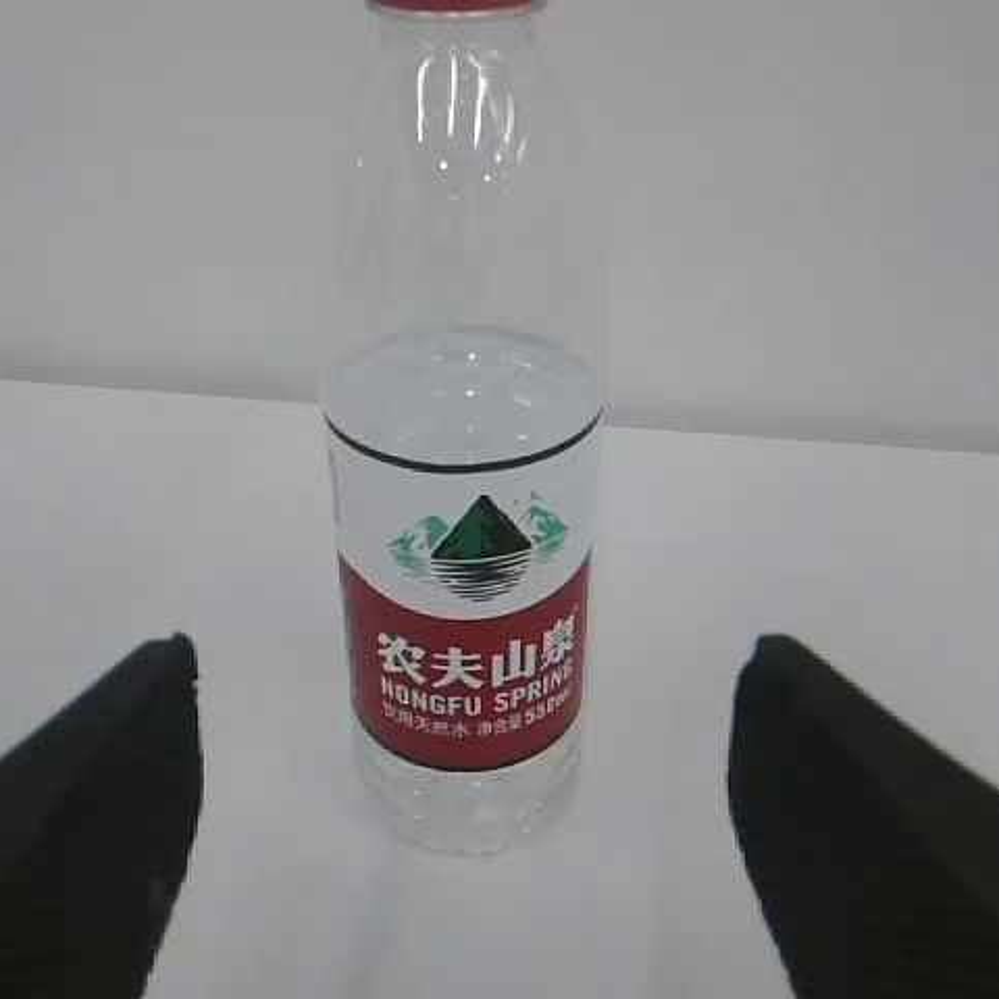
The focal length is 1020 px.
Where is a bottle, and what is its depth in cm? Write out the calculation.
Pixel: (467, 317)
Edge pixels: (328, 421), (596, 430)
Span in the image = √((596 - 328)² + (430 - 421)²) = 268 px
Actual span ≈ 5.7 cm
Distance = focal length × actual span / span in the image = 1020 × 5.7 / 268 = 21.7 cm
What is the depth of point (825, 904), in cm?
9.1
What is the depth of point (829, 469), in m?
0.429
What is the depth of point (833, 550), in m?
0.383
